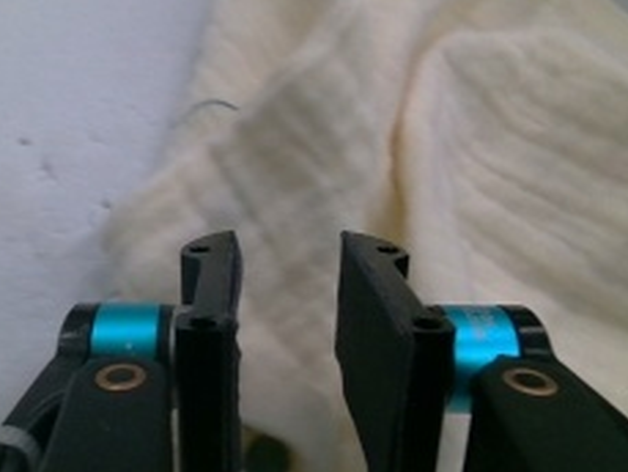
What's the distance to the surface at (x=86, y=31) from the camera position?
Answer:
15.4 cm.
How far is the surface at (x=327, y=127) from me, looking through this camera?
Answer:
12.6 cm.
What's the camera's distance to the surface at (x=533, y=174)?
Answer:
15.9 cm.
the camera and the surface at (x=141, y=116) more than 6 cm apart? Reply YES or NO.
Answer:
YES.
